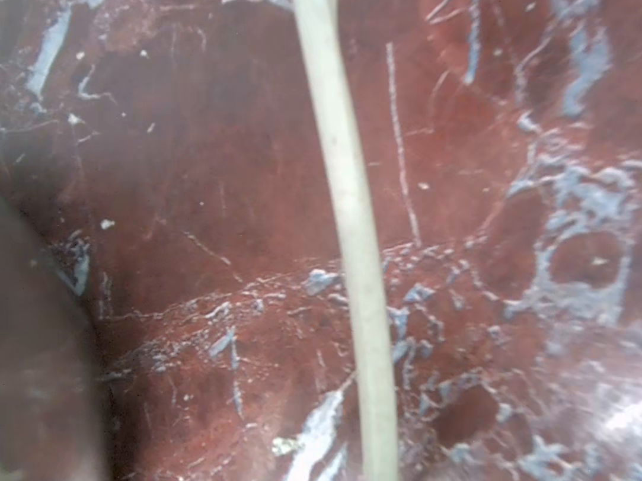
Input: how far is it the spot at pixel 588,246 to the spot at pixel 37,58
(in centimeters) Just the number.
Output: 21.1
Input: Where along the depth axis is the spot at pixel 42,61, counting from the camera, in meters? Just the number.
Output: 0.182
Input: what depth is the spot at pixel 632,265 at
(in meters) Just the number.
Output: 0.100
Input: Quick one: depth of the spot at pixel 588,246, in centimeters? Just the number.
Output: 10.5
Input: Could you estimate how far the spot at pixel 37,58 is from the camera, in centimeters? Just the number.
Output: 18.3
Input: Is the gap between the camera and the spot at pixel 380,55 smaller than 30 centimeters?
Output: yes
